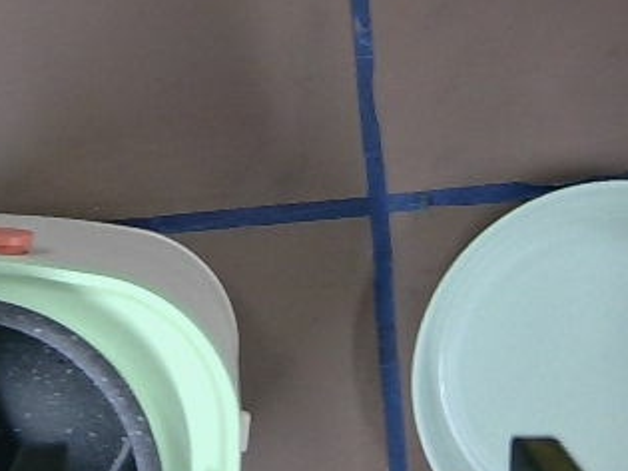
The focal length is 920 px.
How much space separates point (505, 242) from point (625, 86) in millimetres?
102

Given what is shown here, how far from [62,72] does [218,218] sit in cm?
11.2

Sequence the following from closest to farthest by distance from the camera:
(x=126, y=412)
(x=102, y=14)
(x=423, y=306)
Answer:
(x=126, y=412), (x=102, y=14), (x=423, y=306)

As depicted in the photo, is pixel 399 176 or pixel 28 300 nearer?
pixel 28 300

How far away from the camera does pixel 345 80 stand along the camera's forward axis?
474 millimetres

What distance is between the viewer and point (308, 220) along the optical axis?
0.485 meters

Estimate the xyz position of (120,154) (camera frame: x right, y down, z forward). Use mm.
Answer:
(-101, -42, 474)

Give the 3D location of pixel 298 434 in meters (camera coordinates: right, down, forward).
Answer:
(-0.009, 0.104, 0.504)

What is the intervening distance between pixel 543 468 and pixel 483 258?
1.102 feet

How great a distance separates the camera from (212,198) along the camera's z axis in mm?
481

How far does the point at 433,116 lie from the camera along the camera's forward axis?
0.480m

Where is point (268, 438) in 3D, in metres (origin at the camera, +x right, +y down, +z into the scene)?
(-0.025, 0.107, 0.504)

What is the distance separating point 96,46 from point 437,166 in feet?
0.615

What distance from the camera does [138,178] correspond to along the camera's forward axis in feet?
1.565

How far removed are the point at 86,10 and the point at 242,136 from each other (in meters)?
0.104

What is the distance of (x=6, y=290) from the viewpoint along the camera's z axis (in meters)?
0.311

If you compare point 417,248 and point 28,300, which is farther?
point 417,248

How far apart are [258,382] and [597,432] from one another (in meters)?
0.175

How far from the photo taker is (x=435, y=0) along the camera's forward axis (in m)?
0.469

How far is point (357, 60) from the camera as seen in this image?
0.473 metres

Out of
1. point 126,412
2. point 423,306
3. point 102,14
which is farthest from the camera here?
point 423,306

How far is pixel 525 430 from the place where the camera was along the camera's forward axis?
498 millimetres

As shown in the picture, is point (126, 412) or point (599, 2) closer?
point (126, 412)
